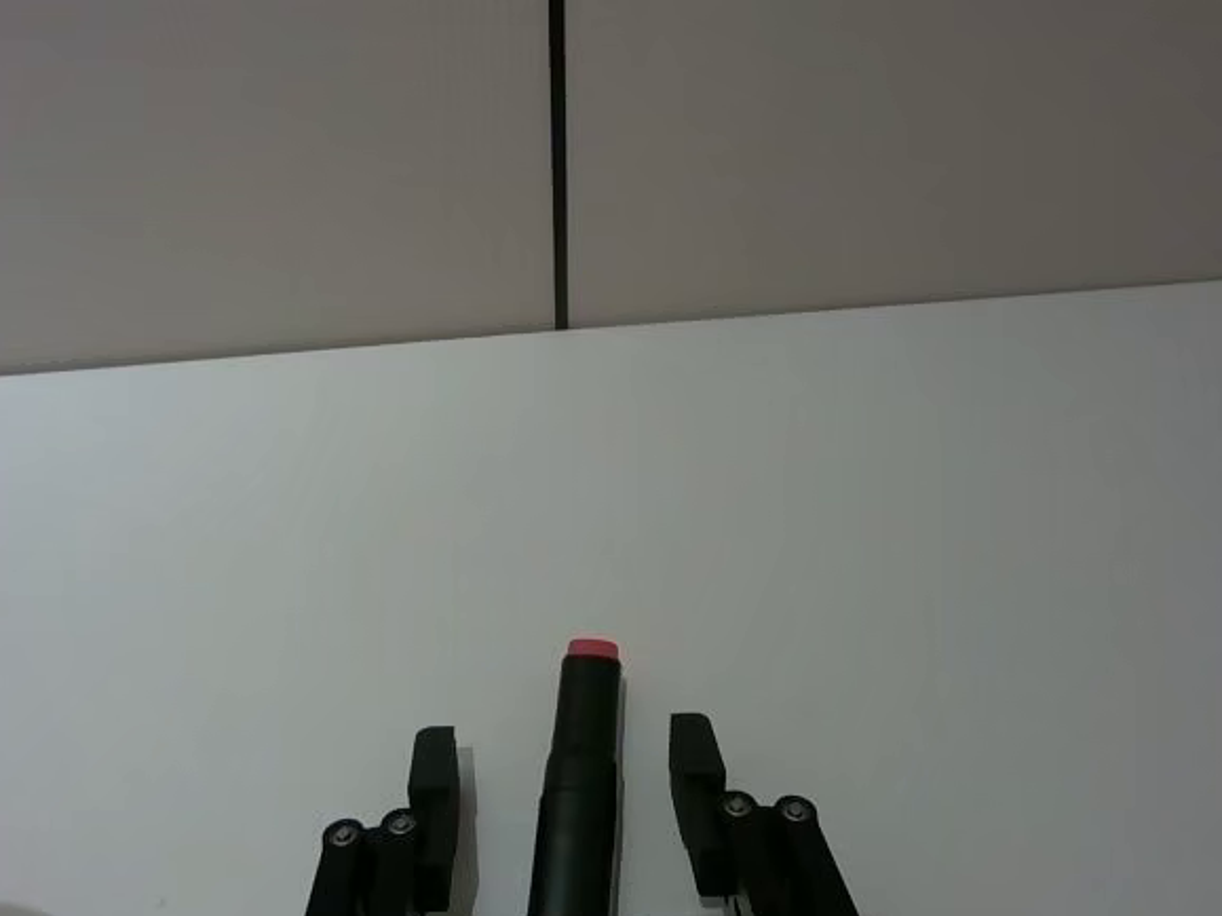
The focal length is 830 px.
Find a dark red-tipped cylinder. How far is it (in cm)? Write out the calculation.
Pixel: (583, 729)
Edges: (544, 781), (621, 790)
Size in the image = √((621 - 544)² + (790 - 781)²) = 78 px
Physical size ≈ 1.5 cm
Depth = focal length × physical size / size in the image = 830 × 1.5 / 78 = 16.0 cm
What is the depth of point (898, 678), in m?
0.198
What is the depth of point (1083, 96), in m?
0.237
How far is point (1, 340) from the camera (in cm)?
27.2
